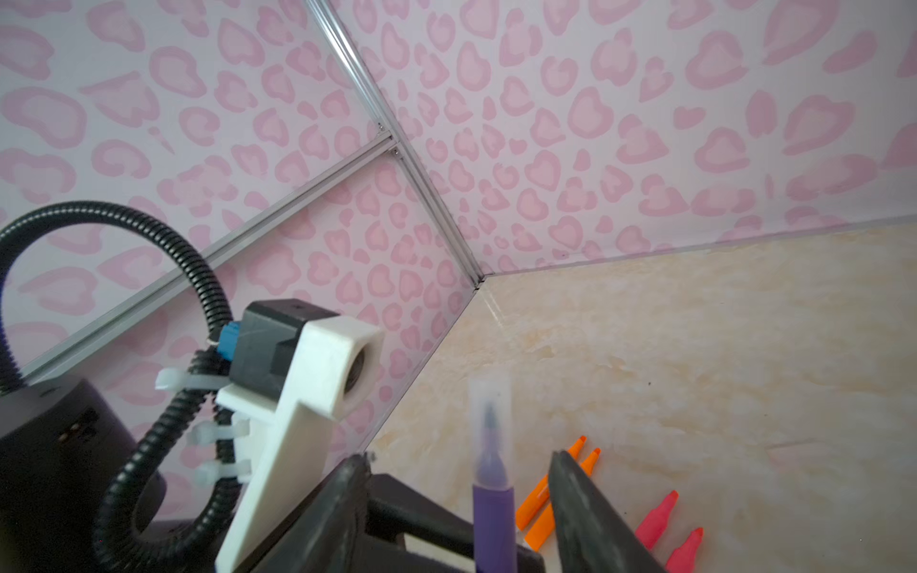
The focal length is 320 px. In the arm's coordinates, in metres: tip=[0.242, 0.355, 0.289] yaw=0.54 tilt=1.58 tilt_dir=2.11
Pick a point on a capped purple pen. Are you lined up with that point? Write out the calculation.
Capped purple pen: pixel (493, 525)
Going straight down, the gripper lands at: (501, 526)
Error right in the image ≈ -0.003 m
Error up in the image ≈ 0.002 m
Image right, in the arm's axes = (cos(yaw), sin(yaw)) = (cos(0.54), sin(0.54)) = (0.858, 0.514)
Image up, in the arm's axes = (-sin(yaw), cos(yaw)) = (-0.514, 0.858)
Move = error right × image right + error up × image up = -0.003 × (0.858, 0.514) + 0.002 × (-0.514, 0.858) = (-0.004, 0.000) m
New position = tip + move = (0.242, 0.355) + (-0.004, 0.000) = (0.238, 0.355) m
Length of the move = √((-0.004)² + 0.000²) = 0.004 m
Lined up (within 0.02 m)? 0.004 < 0.02, so yes
